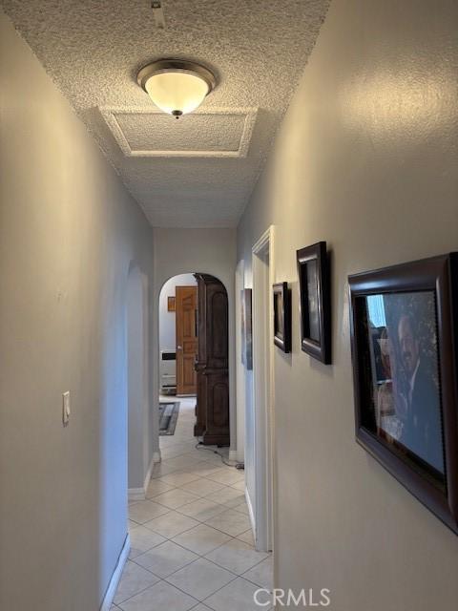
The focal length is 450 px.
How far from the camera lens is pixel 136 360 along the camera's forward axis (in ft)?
12.6

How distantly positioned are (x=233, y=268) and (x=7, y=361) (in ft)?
11.9

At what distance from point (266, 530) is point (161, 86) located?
8.78ft

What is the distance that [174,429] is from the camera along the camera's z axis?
19.8 ft

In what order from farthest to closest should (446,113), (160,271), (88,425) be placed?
(160,271), (88,425), (446,113)

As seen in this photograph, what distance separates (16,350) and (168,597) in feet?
6.32

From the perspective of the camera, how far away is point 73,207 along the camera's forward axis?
179 cm

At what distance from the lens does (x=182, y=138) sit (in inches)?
84.7

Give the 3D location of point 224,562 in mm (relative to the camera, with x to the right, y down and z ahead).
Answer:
(-27, 1605, 2783)

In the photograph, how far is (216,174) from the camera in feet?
8.95

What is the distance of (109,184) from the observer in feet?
8.10

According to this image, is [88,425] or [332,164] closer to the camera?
[332,164]

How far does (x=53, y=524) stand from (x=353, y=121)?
155 cm

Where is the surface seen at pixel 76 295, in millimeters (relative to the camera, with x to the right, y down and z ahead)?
(-624, -41, 1829)

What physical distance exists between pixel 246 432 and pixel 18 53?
3.14m

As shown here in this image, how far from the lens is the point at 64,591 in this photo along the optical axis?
64.0 inches

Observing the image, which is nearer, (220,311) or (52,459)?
(52,459)

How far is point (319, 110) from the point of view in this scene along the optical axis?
51.7 inches

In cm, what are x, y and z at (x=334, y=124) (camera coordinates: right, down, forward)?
(27, -47, 116)

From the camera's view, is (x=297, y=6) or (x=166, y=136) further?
(x=166, y=136)

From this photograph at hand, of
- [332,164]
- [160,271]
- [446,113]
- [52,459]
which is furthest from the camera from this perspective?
[160,271]

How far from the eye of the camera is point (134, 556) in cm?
288

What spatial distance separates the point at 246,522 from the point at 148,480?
3.67 feet
